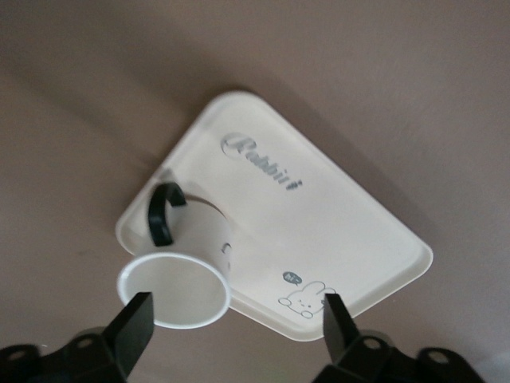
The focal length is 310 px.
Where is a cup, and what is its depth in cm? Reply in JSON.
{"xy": [197, 250], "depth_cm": 24.8}
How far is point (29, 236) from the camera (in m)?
0.339
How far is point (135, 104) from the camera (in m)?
0.261
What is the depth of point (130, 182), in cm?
30.2
